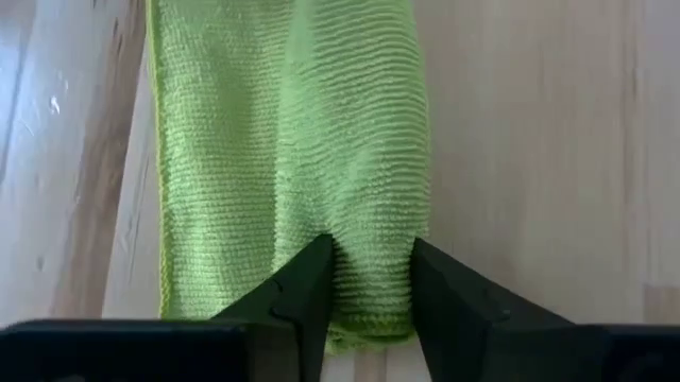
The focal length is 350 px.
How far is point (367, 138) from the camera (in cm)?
10.0
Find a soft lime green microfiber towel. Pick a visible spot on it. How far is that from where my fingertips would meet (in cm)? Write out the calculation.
Where the fingertips would meet: pixel (374, 254), depth: about 11.0 cm
Soft lime green microfiber towel: pixel (291, 107), depth: about 11.0 cm
Ahead = object depth - fingertip depth = 11.0 - 11.0 = 0.0 cm
Right of the fingertips: about -2.7 cm
Down from the fingertips: about -4.7 cm
Distance = sqrt(ahead^2 + right^2 + down^2) = sqrt(0.0^2 + (-2.7)^2 + (-4.7)^2) = 5.4 cm
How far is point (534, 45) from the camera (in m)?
0.120
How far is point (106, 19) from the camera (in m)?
0.123
